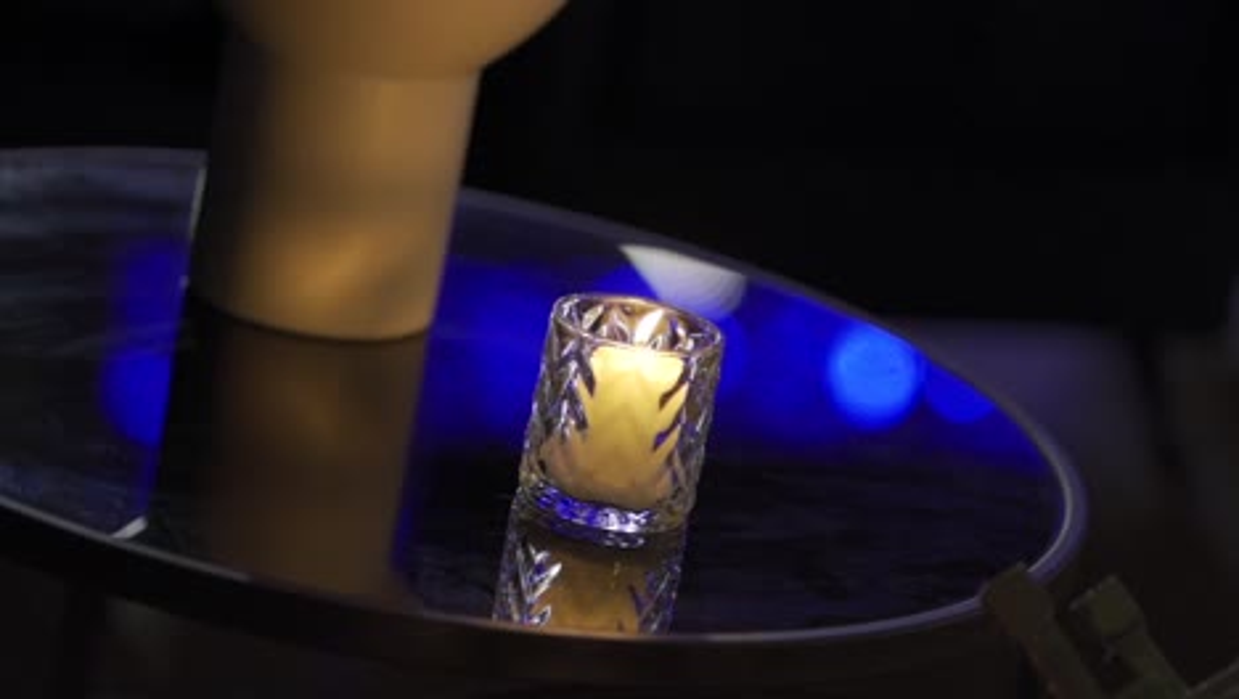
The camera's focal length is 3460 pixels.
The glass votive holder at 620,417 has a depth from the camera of 1.21 meters.
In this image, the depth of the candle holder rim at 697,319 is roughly 1.28 meters.
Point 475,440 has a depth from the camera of 1.27 meters.
